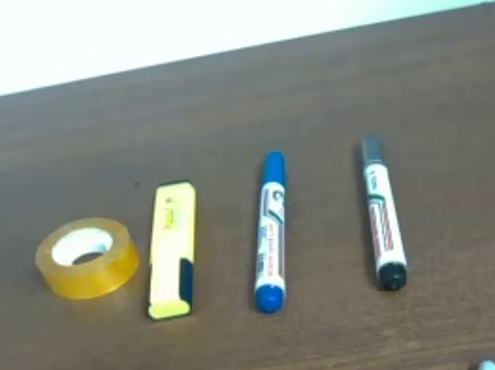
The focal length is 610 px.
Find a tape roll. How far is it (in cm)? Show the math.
Position in the image: (91, 235)
Edge pixels: (46, 278), (128, 237)
Span in the image = sqrt((128 - 46)**2 + (278 - 237)**2) = 92 px
Actual span ~ 5.2 cm
Depth = focal length * actual span / span in the image = 610 * 5.2 / 92 = 34.5 cm
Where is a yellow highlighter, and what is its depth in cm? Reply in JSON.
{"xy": [170, 303], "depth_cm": 32.2}
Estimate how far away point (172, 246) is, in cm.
35.4
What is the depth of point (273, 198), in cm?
37.3
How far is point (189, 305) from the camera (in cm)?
32.6
